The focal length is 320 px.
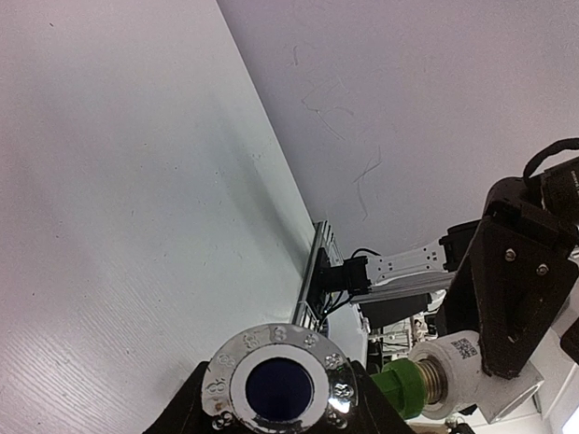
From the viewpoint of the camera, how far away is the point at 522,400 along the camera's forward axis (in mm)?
103

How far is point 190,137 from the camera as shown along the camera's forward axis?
432mm

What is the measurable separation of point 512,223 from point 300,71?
24.96 inches

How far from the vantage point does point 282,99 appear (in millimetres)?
722

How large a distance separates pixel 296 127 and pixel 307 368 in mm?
731

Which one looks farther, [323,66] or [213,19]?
[323,66]

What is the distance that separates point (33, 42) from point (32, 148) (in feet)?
0.37

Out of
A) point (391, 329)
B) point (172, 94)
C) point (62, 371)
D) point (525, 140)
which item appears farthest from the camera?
point (391, 329)

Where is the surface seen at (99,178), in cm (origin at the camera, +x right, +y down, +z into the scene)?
(-18.8, -3.8, 27.6)

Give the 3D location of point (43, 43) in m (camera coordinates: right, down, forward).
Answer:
(-0.243, -0.171, 0.215)

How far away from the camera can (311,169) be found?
809 mm

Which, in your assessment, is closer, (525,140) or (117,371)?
(117,371)

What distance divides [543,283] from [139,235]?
34.7 centimetres

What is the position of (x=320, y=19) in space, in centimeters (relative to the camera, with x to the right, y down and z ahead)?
(7.1, -43.4, 60.4)

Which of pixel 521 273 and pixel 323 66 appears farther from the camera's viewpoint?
pixel 323 66

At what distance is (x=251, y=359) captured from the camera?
7.1cm

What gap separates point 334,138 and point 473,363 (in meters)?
0.69

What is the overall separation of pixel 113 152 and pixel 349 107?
0.56 meters

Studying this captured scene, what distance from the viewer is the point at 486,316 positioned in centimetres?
11.9

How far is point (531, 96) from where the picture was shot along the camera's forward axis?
574 mm

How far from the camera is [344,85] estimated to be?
0.68m

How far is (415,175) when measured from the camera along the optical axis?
2.499ft

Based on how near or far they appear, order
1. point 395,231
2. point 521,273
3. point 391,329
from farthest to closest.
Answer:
point 391,329 > point 395,231 > point 521,273
